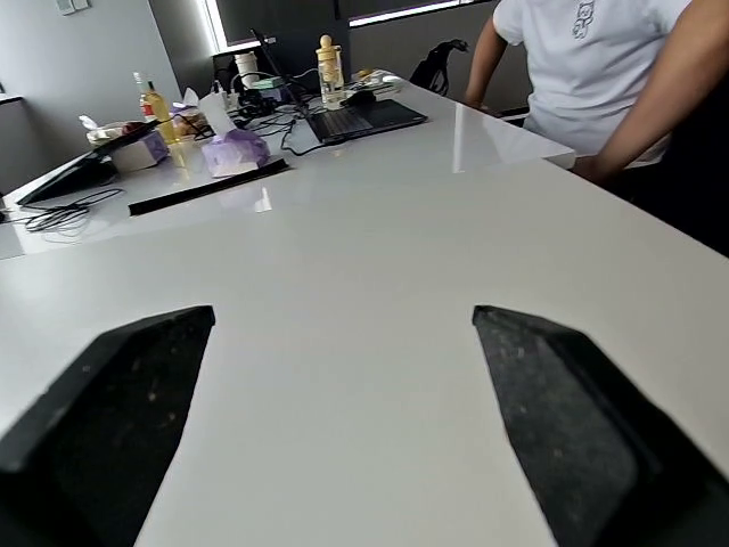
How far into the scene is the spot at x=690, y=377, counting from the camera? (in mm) 199 millimeters
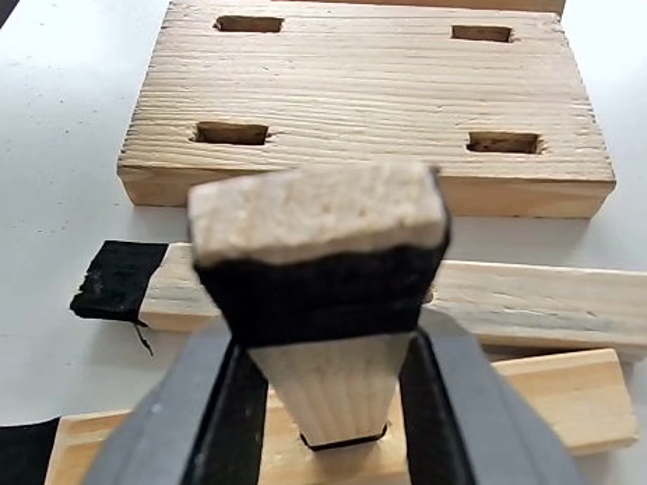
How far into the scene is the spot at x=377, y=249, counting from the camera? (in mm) 60 millimeters
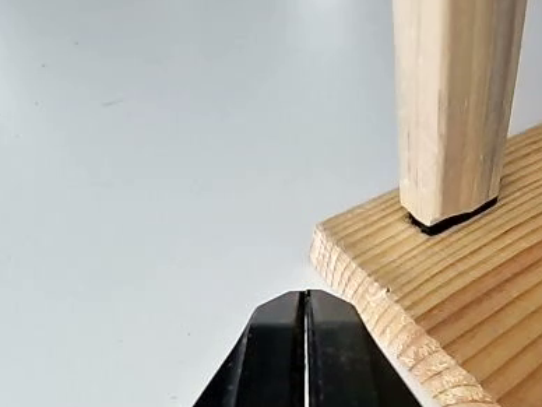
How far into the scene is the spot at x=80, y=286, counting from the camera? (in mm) 165 millimeters
